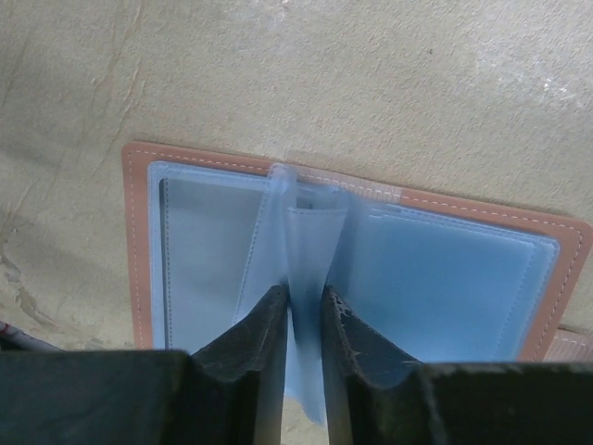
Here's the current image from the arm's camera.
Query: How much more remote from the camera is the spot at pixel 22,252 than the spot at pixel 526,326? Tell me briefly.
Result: Looks like 4.8 cm.
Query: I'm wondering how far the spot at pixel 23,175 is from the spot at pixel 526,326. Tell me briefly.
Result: Roughly 20.5 cm.
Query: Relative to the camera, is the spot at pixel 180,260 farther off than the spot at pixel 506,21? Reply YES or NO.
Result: YES
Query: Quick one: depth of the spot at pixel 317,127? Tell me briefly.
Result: About 13.4 cm.
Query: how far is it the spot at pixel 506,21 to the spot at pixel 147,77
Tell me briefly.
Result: Best guess: 11.5 cm.
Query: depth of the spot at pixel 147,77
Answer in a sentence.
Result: I'd say 14.2 cm.
